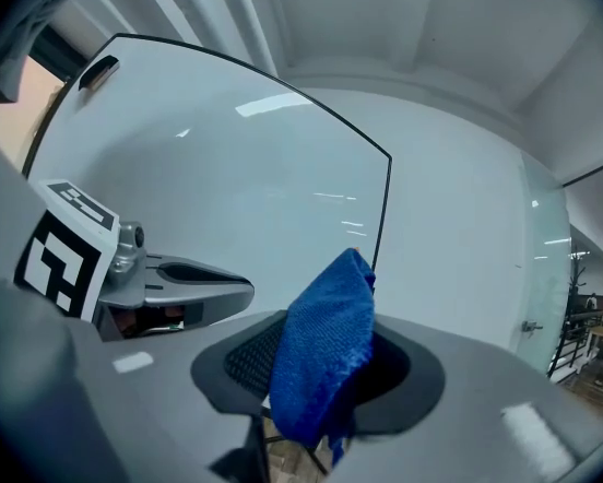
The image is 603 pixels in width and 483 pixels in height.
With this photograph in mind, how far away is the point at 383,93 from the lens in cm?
91.6

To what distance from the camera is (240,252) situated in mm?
389

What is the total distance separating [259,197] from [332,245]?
25.4 centimetres

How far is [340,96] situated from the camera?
3.184ft

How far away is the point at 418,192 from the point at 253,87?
2.828ft

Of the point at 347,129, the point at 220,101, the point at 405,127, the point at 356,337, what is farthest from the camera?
the point at 405,127

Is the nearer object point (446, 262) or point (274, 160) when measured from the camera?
point (274, 160)

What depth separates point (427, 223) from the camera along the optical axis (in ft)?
2.239

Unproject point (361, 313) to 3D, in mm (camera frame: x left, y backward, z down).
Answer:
(-31, -83, 39)

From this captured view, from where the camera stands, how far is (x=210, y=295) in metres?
0.132

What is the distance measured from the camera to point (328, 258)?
19.41 inches

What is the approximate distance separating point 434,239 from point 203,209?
92.9cm

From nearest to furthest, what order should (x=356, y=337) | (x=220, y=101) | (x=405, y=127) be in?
(x=356, y=337)
(x=220, y=101)
(x=405, y=127)

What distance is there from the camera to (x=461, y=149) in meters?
0.705

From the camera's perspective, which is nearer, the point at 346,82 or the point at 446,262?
the point at 446,262

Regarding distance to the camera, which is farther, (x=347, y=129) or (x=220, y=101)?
(x=347, y=129)

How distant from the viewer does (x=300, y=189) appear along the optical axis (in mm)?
446

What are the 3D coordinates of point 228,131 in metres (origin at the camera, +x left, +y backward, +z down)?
(0.189, -0.352, -0.271)

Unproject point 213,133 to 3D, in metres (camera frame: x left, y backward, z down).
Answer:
(0.222, -0.337, -0.258)

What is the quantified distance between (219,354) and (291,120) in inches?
21.29

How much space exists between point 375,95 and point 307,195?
1.219m

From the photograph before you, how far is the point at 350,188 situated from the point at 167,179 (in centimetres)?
51.4

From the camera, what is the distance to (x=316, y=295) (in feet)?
0.334
